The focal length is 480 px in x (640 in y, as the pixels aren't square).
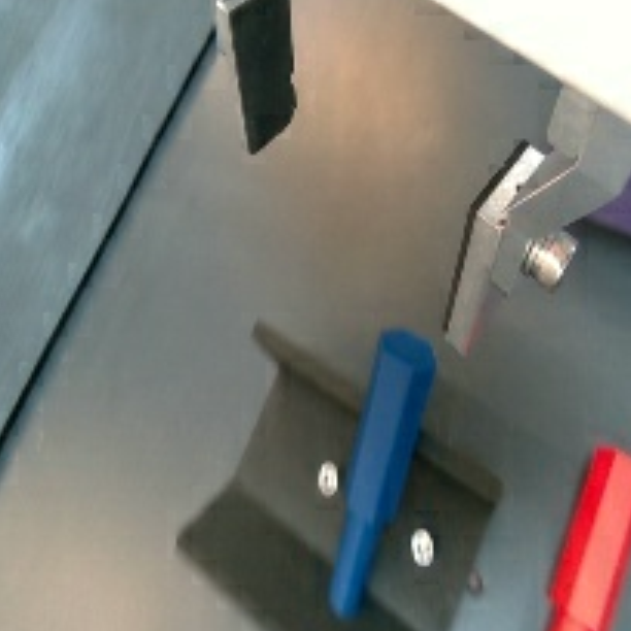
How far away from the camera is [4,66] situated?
0.977 feet

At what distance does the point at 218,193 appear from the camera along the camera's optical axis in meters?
0.316

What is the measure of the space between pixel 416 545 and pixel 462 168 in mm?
158

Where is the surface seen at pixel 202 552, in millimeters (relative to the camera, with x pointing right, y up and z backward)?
(-51, -80, -219)

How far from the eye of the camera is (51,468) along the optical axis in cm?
29.5

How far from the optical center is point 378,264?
0.273 meters

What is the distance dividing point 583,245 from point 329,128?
157 mm

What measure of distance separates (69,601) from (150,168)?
0.681 ft

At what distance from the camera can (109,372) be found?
302 millimetres

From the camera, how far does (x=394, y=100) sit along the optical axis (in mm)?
299

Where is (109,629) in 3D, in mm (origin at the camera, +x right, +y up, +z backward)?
(-109, -126, -259)

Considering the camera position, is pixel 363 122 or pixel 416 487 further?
pixel 363 122

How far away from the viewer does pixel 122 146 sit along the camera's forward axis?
325 mm

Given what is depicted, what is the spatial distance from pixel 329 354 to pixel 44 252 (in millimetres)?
189

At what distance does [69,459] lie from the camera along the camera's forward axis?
293 millimetres

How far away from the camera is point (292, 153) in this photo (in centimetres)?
30.9

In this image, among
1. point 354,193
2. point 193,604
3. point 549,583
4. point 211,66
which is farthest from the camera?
point 211,66

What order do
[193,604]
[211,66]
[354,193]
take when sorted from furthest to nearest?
[211,66] > [354,193] > [193,604]

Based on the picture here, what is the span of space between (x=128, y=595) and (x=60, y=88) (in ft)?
0.772

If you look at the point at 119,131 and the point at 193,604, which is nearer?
the point at 193,604

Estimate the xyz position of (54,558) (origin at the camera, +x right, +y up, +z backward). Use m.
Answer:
(-0.149, -0.104, -0.279)

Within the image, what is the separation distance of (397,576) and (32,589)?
0.207 metres

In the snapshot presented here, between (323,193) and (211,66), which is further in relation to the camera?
(211,66)
